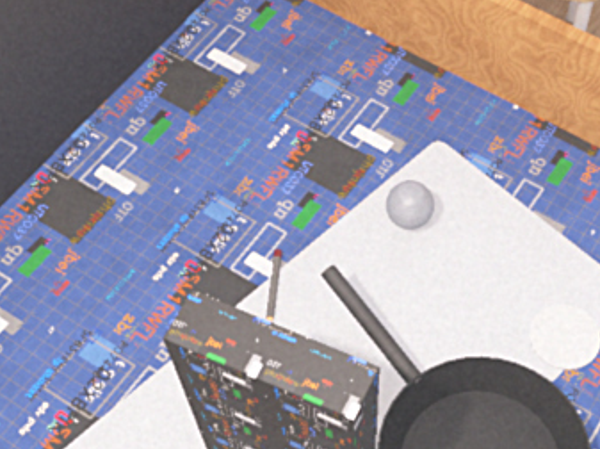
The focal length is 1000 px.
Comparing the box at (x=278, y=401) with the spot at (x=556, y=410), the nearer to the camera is the box at (x=278, y=401).
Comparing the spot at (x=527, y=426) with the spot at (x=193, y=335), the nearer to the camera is the spot at (x=193, y=335).
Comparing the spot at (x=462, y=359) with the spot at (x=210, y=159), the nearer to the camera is the spot at (x=462, y=359).
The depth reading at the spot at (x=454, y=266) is 125.8 centimeters.
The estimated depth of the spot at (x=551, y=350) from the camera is 118.3 centimeters.
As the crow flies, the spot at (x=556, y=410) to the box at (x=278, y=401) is 39.3 centimeters.
